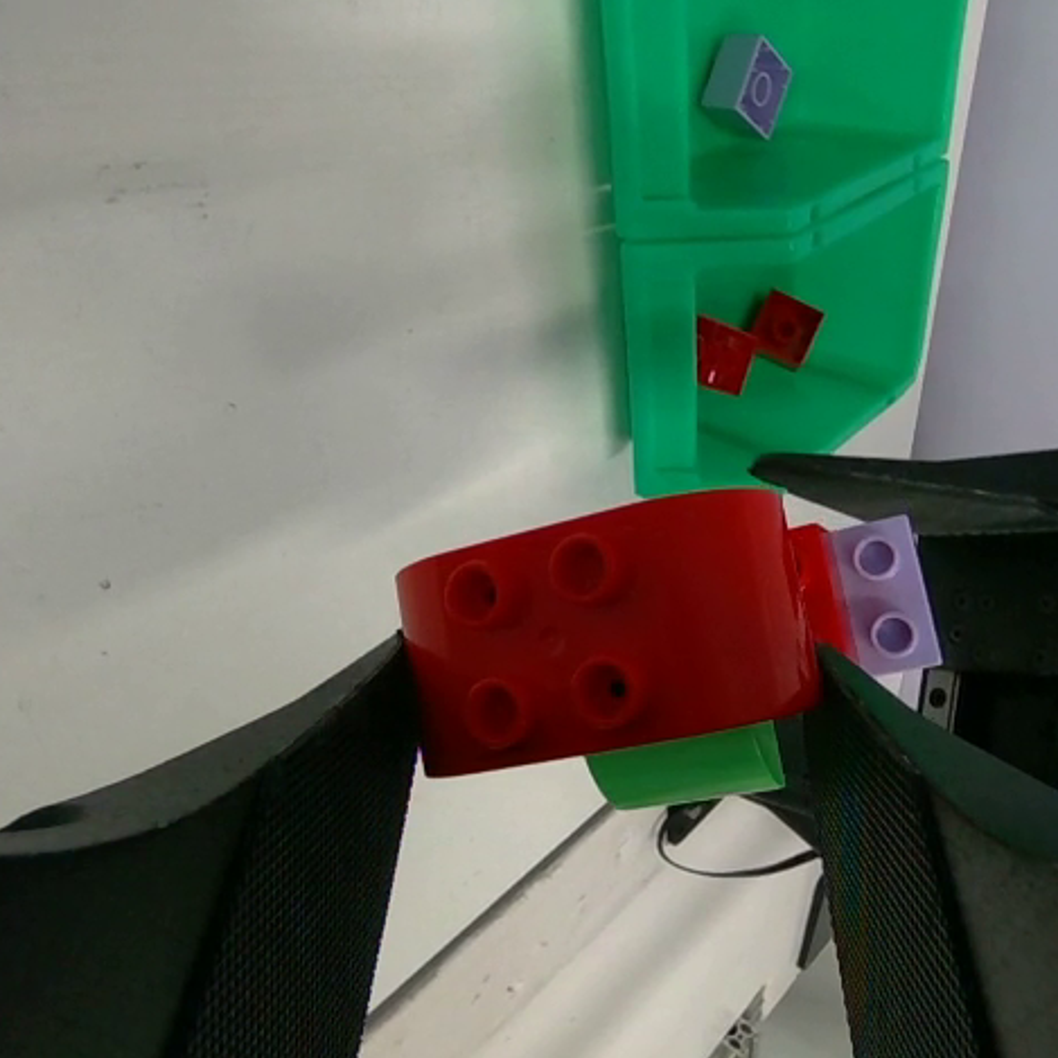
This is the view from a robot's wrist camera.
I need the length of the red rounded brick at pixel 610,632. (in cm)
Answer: I'd put the red rounded brick at pixel 610,632 at 5.6 cm.
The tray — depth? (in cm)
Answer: 36.4 cm from the camera.
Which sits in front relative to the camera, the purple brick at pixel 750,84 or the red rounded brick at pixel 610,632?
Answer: The closer one is the red rounded brick.
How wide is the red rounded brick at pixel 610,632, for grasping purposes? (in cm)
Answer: It's about 3.1 cm across.
